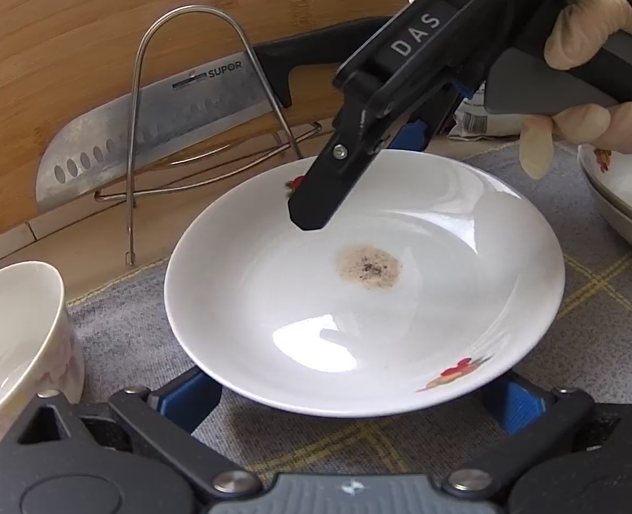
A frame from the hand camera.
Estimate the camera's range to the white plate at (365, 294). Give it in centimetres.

18.1

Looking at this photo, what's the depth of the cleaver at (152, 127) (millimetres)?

229

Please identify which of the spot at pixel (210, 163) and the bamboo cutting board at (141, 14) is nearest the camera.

bamboo cutting board at (141, 14)

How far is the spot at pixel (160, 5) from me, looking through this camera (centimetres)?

21.8

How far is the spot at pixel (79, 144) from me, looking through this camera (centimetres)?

21.4

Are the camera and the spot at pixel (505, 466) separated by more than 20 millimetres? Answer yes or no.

Yes

